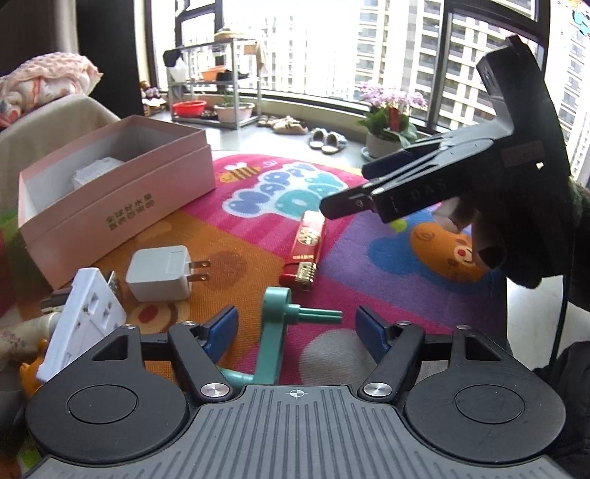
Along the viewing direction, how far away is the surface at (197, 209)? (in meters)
0.256
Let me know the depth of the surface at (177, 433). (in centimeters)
4.4
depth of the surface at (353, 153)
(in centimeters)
172.8
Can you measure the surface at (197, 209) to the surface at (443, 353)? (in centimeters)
23.9
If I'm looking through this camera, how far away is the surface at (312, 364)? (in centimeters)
14.5
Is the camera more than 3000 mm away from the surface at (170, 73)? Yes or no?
No.
